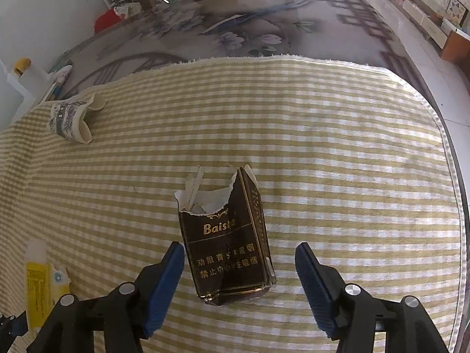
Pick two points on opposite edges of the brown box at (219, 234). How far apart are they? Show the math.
Actual size ~ 4.7 cm
Edges: (184, 241), (265, 226)
Size in pixels = sqrt((265 - 184)**2 + (241 - 226)**2) = 82 px
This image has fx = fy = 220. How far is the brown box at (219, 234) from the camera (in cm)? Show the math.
Distance from the camera = focal length * actual size / size in pixels = 220 * 4.7 / 82 = 12.6 cm
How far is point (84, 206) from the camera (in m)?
0.180
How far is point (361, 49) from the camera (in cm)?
18.9
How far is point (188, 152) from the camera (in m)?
0.175
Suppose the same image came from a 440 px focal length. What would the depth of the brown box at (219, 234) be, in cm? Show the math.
Distance from the camera = focal length * actual size / size in pixels = 440 * 4.7 / 82 = 25.2 cm
